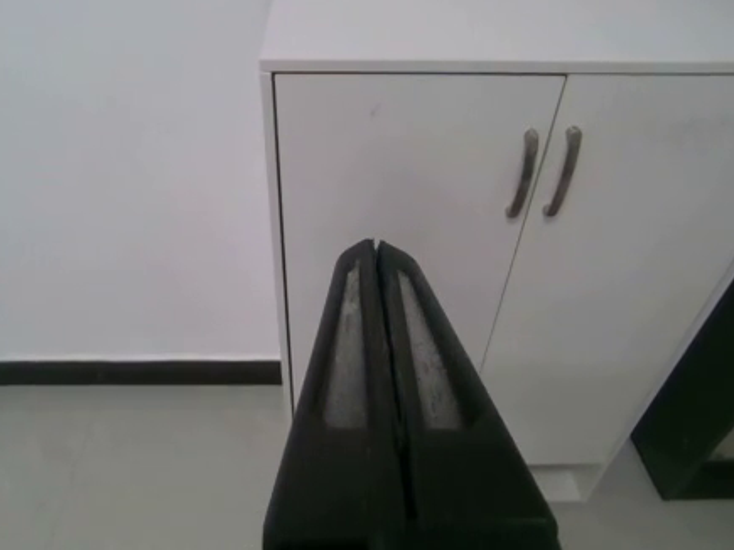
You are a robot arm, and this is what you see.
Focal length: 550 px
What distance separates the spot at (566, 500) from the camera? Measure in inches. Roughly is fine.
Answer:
Depth: 42 in.
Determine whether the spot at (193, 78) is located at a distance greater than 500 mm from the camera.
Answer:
Yes.
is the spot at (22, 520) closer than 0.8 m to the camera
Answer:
No.
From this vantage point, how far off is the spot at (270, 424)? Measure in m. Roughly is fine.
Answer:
Roughly 1.13 m.
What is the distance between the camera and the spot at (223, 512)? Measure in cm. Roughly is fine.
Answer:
It's roughly 100 cm from the lens.
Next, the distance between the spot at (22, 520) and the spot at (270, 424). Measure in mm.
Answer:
Around 477 mm, point to point.
